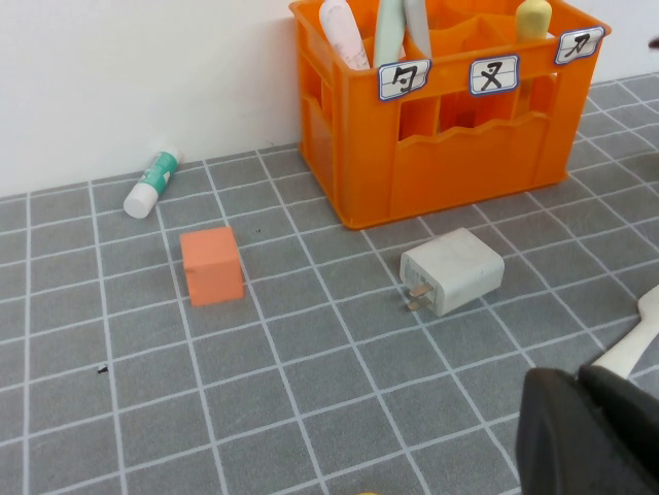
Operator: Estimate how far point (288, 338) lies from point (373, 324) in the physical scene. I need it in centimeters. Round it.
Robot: Approximately 6 cm.
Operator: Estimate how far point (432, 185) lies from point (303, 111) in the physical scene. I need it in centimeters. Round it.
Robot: Approximately 13 cm.
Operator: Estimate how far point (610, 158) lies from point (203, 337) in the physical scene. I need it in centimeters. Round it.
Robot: Approximately 40 cm.
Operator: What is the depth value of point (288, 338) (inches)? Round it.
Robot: Approximately 16 in.
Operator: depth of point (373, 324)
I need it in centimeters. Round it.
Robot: Approximately 41 cm.
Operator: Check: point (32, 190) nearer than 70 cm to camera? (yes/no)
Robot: Yes.
